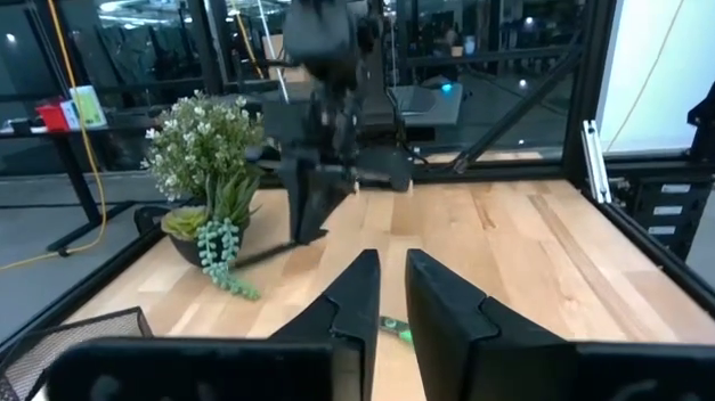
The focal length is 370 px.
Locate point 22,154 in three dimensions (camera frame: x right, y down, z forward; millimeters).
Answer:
(-3371, -464, 3698)

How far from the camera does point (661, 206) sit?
2.216 feet

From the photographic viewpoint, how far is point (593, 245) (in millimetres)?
492

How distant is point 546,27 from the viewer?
284.4 cm

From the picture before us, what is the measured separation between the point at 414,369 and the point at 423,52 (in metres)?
2.938

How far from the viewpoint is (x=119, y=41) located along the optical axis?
325.1 centimetres

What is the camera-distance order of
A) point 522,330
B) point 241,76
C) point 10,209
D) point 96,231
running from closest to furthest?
point 522,330 → point 241,76 → point 96,231 → point 10,209

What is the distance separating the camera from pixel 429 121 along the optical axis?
3.138ft

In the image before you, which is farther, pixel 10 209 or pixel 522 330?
pixel 10 209

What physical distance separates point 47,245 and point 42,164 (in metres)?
1.850

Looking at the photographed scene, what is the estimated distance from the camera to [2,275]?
6.968 feet

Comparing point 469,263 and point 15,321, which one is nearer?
point 469,263

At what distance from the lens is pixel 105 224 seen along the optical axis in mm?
2669

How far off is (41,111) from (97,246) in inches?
33.90

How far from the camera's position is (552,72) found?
0.630 meters

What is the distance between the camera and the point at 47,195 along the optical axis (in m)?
3.324

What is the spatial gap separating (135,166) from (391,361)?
3945 millimetres

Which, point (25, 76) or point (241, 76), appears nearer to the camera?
point (241, 76)

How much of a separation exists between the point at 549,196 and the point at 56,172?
463.3 centimetres

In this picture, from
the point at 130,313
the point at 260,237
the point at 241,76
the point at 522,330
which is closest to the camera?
the point at 522,330

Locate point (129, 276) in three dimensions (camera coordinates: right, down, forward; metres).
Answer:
(-0.324, 0.108, 0.521)

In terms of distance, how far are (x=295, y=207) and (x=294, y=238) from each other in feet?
0.103

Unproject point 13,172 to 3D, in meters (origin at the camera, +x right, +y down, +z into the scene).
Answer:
(-3.520, -0.285, 3.758)
